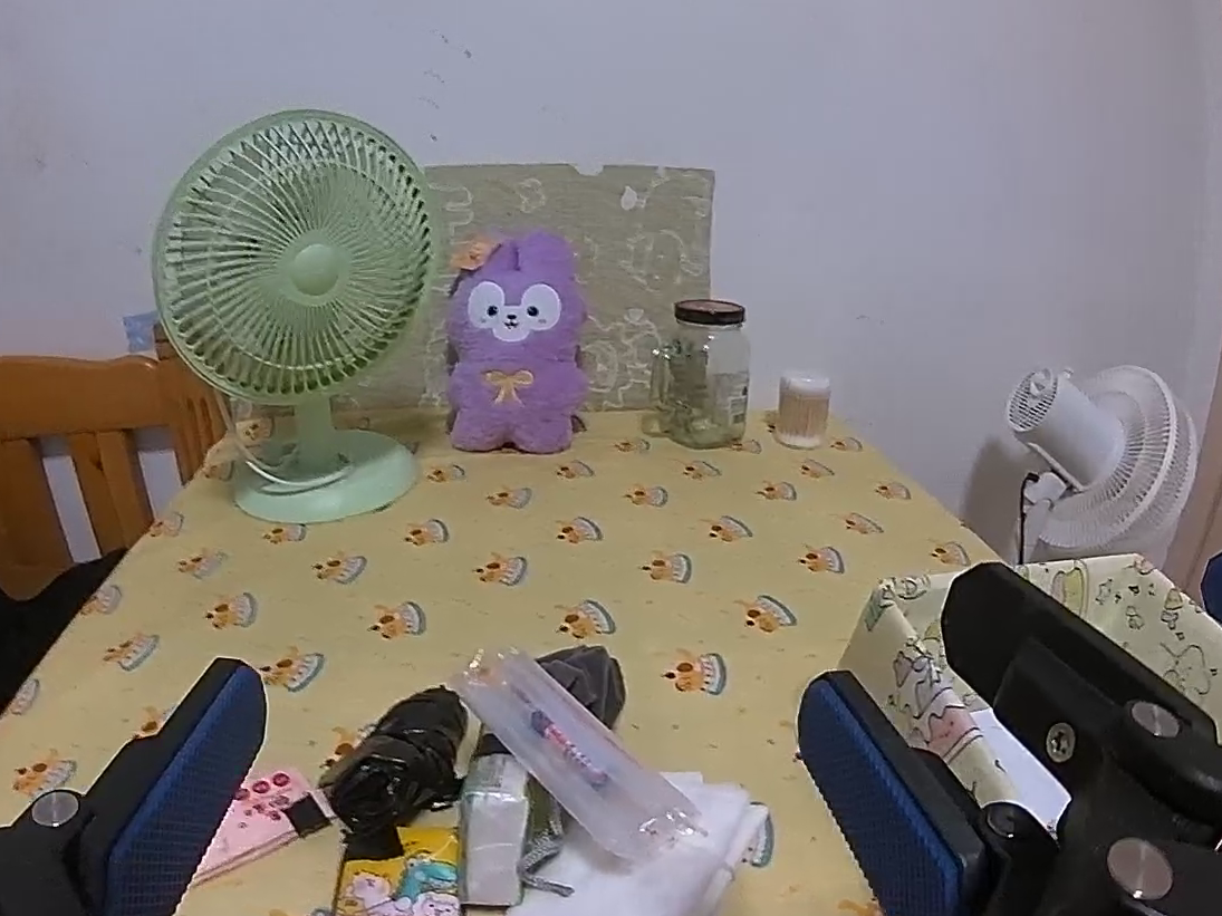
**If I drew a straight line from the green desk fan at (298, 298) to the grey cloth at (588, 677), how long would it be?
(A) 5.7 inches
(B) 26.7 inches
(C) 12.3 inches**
C

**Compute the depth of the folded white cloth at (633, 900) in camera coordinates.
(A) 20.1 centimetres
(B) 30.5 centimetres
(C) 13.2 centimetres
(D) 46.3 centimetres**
A

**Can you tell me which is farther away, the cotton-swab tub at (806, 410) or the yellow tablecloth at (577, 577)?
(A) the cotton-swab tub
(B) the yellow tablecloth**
A

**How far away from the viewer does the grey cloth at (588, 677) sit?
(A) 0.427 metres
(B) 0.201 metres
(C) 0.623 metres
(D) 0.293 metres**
D

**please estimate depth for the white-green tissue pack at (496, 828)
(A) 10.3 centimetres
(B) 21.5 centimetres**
B

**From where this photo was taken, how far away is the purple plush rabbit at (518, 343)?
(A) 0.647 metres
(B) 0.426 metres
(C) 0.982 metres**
A

